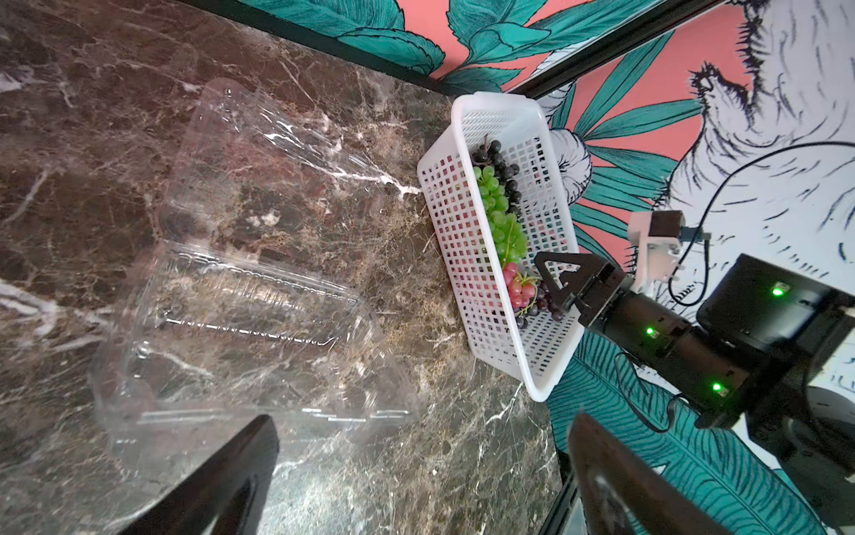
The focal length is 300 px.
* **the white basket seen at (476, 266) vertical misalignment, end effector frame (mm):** down by 81
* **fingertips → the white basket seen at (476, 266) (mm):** 275
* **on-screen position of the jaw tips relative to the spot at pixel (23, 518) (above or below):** above
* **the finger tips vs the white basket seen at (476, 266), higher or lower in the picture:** lower
